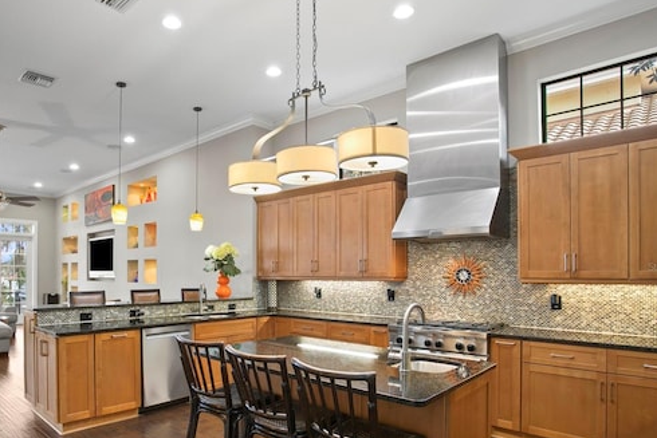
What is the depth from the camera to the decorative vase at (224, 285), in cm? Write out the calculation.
Opposite edges: (224, 273), (221, 299)
True size across the line of sight ≈ 33.2 cm
Size in pixels = √((224 − 221)² + (299 − 273)²) = 26 px
Focal length ≈ 430 px
Depth = focal length × true size / size in pixels = 430 × 33.2 / 26 = 549.1 cm
